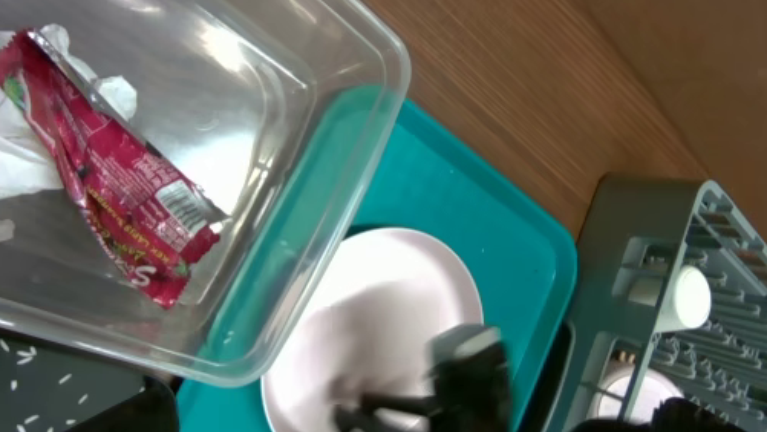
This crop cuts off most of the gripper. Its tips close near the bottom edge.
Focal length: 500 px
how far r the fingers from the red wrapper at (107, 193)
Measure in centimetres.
About 21.7 centimetres.
